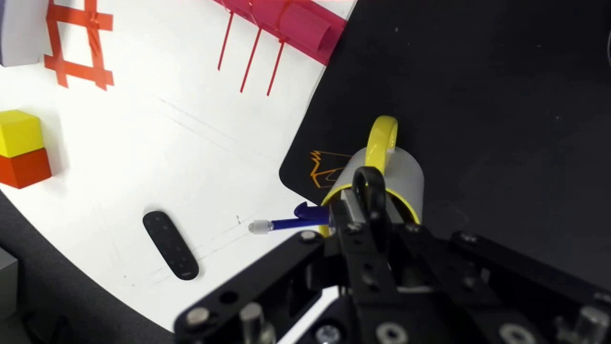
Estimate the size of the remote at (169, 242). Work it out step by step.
Physical size ≈ 11.7 cm
Endpoints: (150, 212), (192, 278)
Apparent size = √((192 - 150)² + (278 - 212)²) = 78 px
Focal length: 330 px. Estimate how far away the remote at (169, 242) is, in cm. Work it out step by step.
Depth = focal length × physical size / apparent size = 330 × 11.7 / 78 = 49.5 cm
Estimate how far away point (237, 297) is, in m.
0.09
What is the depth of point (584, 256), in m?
0.31
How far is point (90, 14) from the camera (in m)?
0.38
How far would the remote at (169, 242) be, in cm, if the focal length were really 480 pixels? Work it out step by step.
Depth = focal length × physical size / apparent size = 480 × 11.7 / 78 = 72.0 cm
